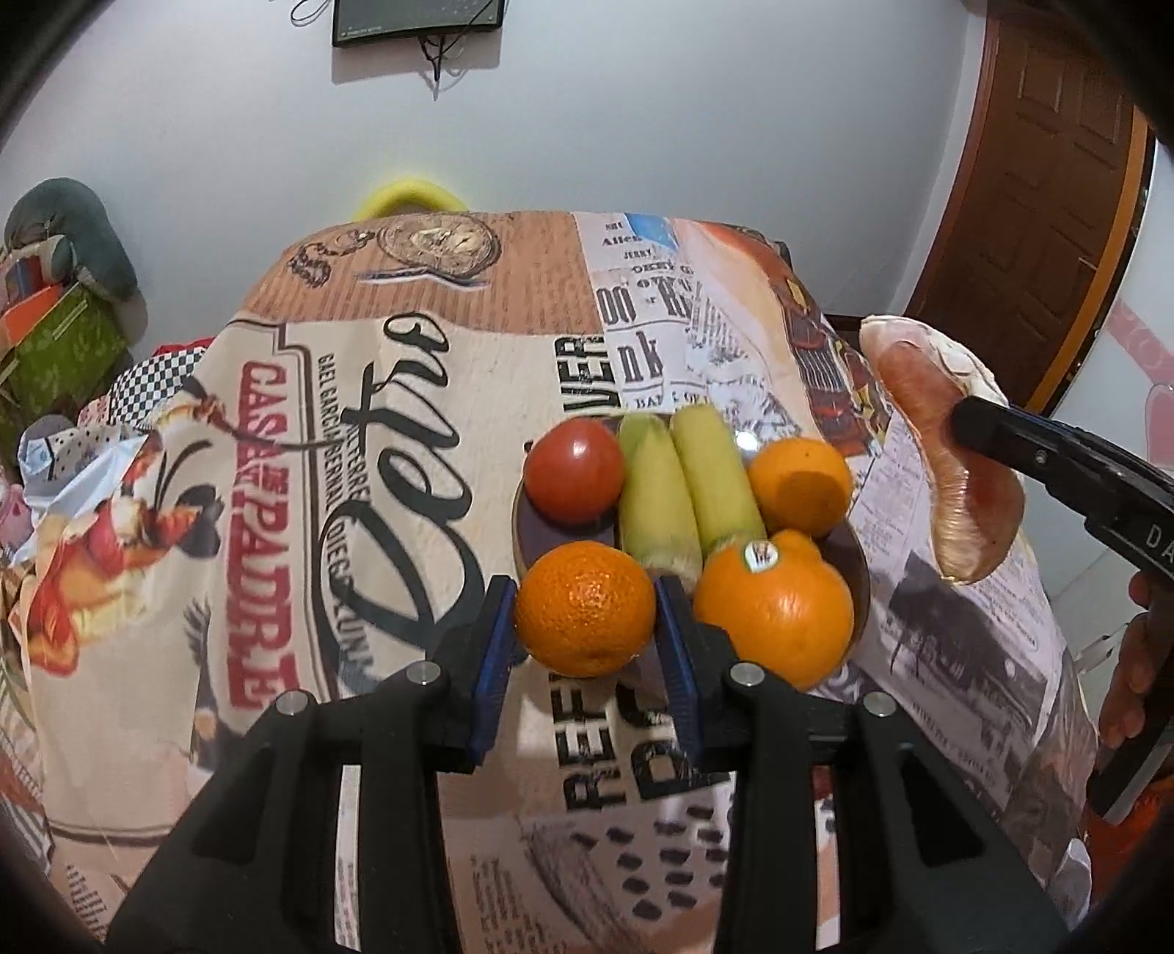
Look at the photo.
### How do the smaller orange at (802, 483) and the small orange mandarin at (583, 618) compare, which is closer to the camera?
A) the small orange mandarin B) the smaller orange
A

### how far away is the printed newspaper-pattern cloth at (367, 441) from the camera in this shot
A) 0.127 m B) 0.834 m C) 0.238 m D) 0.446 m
C

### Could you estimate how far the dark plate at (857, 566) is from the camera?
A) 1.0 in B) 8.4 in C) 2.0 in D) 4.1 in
B

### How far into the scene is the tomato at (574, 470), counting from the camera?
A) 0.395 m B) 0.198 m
B

